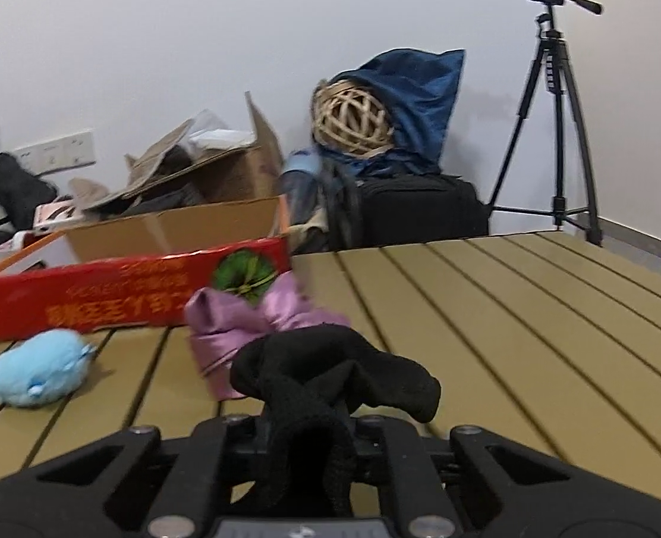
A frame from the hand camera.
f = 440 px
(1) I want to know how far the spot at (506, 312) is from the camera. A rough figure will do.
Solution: 36 cm
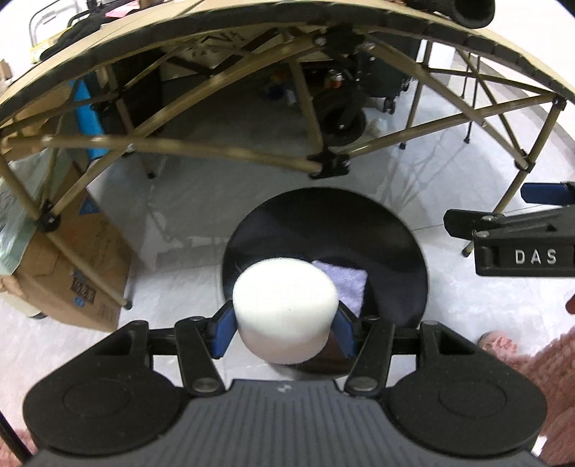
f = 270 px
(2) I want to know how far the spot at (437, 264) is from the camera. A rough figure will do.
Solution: 58 cm
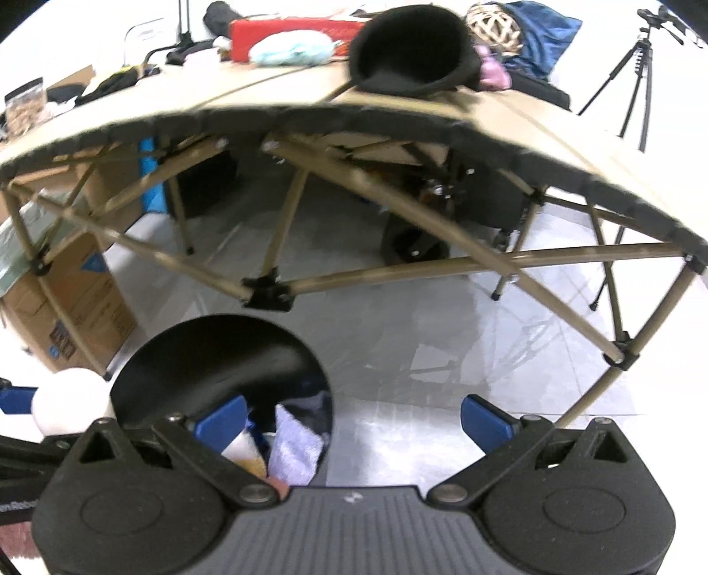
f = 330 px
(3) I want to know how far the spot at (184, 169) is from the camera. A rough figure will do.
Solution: 21 cm
